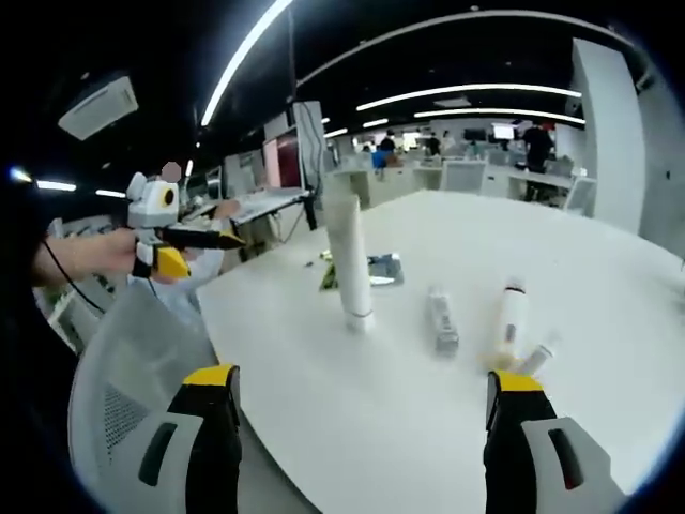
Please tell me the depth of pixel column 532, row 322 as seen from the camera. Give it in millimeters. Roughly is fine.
Somewhere near 248 millimeters.

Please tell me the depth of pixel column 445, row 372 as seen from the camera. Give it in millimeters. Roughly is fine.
Somewhere near 225 millimeters.

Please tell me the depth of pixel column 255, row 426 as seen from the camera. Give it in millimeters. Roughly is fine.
Somewhere near 187 millimeters.

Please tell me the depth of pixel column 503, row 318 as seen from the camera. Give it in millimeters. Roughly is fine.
Somewhere near 229 millimeters.

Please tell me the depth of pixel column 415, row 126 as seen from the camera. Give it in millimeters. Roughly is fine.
Somewhere near 4640 millimeters.

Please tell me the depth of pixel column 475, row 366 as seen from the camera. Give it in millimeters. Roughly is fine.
Somewhere near 219 millimeters.

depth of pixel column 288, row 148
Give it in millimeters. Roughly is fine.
706 millimeters.

